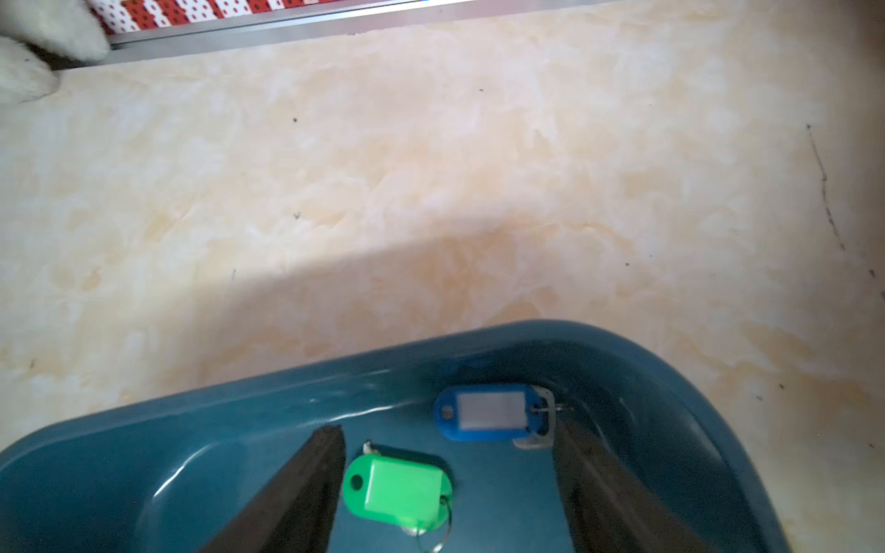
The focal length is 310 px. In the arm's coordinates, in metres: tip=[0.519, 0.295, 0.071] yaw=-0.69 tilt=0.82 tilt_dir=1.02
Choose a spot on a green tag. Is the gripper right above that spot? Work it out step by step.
Green tag: at (394, 490)
Where the gripper would land: (461, 431)
Offset right in the picture ≈ -0.029 m
Offset up in the picture ≈ -0.023 m
Picture right, in the arm's axes = (cos(yaw), sin(yaw)) = (cos(-0.69), sin(-0.69)) = (0.771, -0.637)
Picture up, in the arm's axes = (-sin(yaw), cos(yaw)) = (0.637, 0.771)
Move = offset right · picture right + offset up · picture up = -0.029 · (0.771, -0.637) + (-0.023) · (0.637, 0.771) = (-0.037, 0.001) m
New position = tip + move = (0.519, 0.295) + (-0.037, 0.001) = (0.482, 0.296) m
Length of the move = √((-0.037)² + 0.001²) = 0.037 m
Lined up (within 0.02 m)? 0.037 ≥ 0.02, so no
